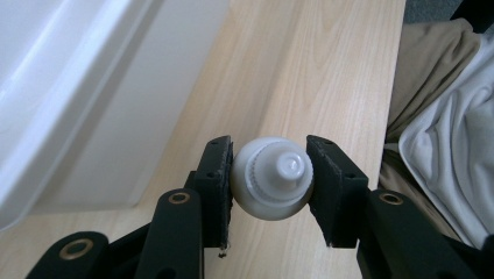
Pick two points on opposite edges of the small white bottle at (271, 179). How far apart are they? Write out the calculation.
Actual span ≈ 2.8 cm
Edges: (232, 179), (312, 179)
Span in the image = 312 − 232 = 80 px
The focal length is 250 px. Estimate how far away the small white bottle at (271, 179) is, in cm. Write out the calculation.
Depth = focal length × actual span ÷ span in the image = 250 × 2.8 ÷ 80 = 8.8 cm
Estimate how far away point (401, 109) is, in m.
0.332
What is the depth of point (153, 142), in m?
0.176
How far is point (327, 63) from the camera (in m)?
0.233
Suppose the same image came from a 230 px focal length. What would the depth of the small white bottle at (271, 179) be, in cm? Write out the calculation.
Depth = focal length × actual span ÷ span in the image = 230 × 2.8 ÷ 80 = 8.1 cm
